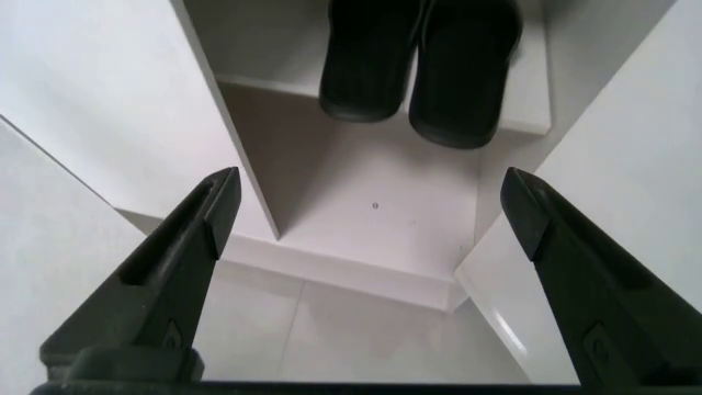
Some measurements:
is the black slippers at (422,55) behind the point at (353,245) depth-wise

No

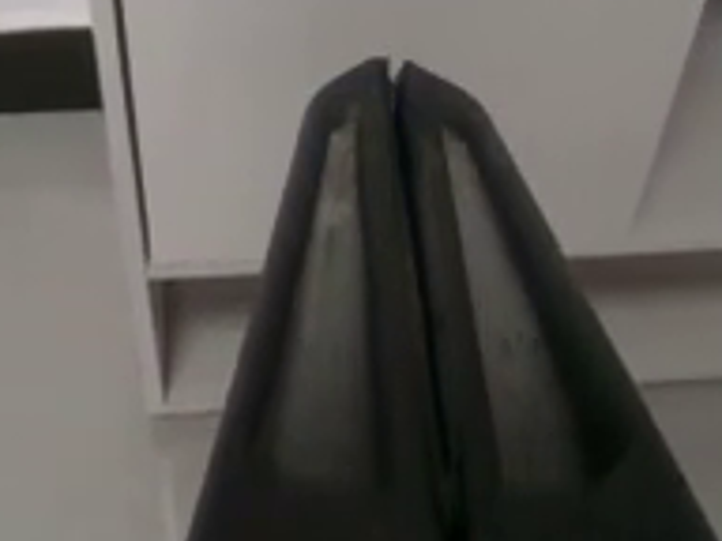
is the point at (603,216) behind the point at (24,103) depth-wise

No

